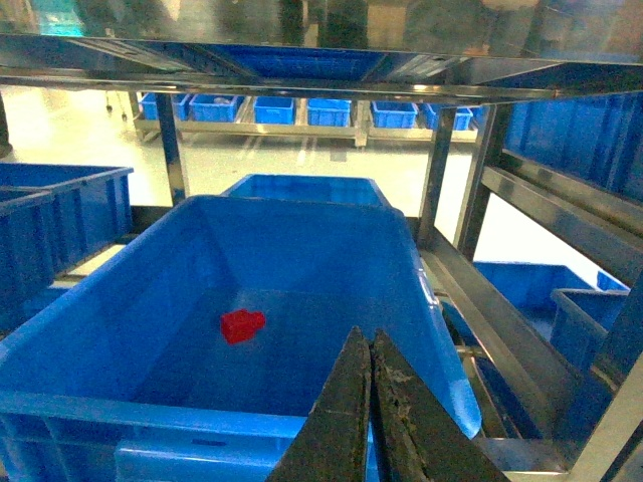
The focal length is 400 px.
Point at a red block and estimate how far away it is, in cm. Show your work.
Pixel: (242, 324)
Edges: (221, 331), (266, 318)
Apparent size = sqrt((266 - 221)^2 + (331 - 318)^2) = 47 px
Physical size ≈ 6.5 cm
Depth = focal length * physical size / apparent size = 400 * 6.5 / 47 = 55.3 cm
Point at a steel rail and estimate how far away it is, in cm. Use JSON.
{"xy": [522, 201], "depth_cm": 81.9}
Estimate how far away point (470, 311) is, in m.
0.749
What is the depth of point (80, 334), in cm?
35.0
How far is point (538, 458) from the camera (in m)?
0.411
